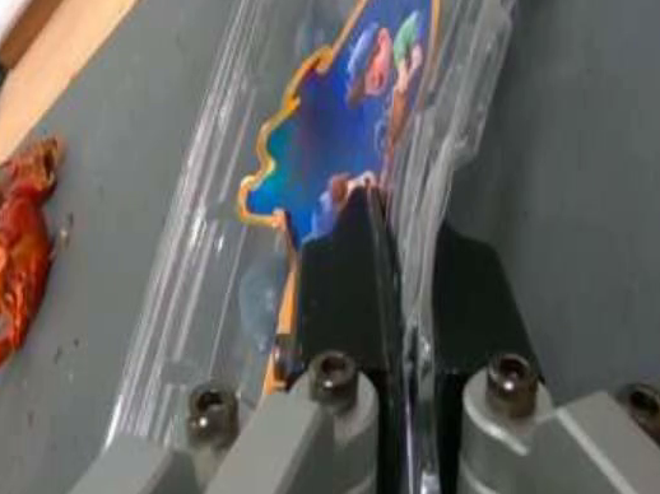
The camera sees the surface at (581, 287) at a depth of 11.4 centimeters.
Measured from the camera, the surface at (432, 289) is 11.0 centimeters away.
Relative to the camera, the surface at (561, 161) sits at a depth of 12.8 centimeters.
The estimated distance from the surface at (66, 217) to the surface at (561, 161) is 28.0 centimeters.
